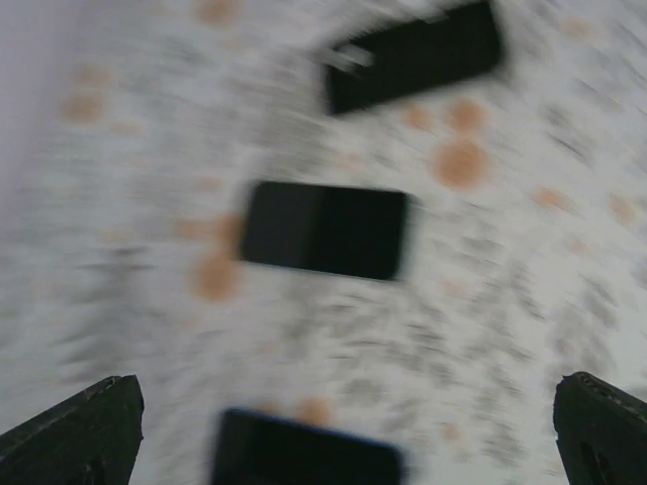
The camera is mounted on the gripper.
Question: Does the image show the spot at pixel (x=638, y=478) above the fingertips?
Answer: No.

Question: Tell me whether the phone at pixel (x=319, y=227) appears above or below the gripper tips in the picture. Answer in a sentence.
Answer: The phone at pixel (x=319, y=227) appears above the gripper tips in the picture.

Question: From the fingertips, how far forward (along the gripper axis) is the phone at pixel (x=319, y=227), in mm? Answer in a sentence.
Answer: Along the gripper's pointing direction, the phone at pixel (x=319, y=227) lies ahead of the fingertips by 249 mm.

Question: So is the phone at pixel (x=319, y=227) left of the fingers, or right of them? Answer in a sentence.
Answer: Compared with the jaws, the phone at pixel (x=319, y=227) is off to the left.

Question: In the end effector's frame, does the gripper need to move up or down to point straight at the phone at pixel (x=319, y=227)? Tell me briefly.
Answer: It's down in the gripper's frame.

